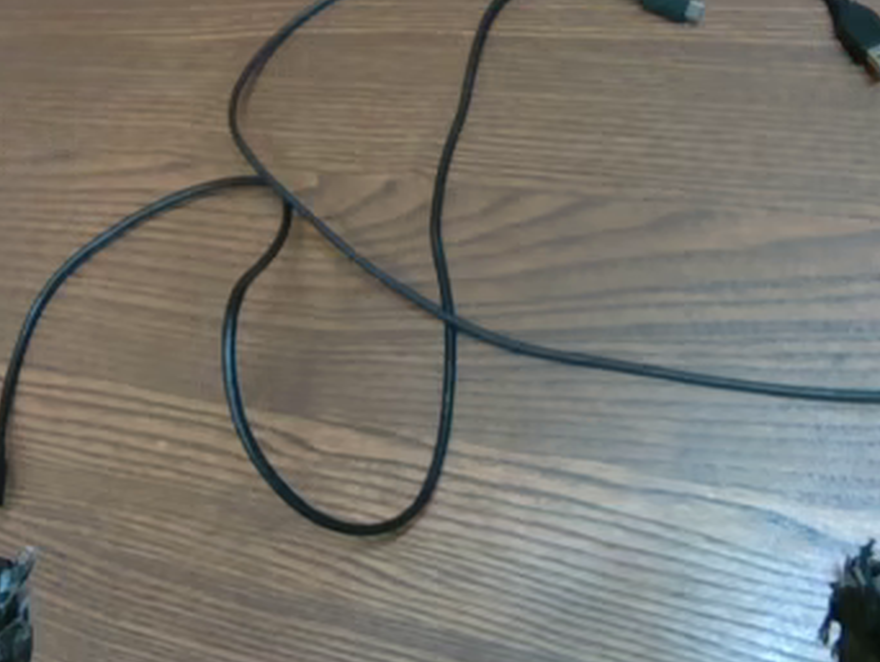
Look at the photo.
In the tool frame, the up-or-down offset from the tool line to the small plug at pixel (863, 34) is 2.0 cm up.
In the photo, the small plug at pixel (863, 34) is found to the right of the gripper.
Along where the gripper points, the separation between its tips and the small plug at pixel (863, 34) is 31.7 cm.
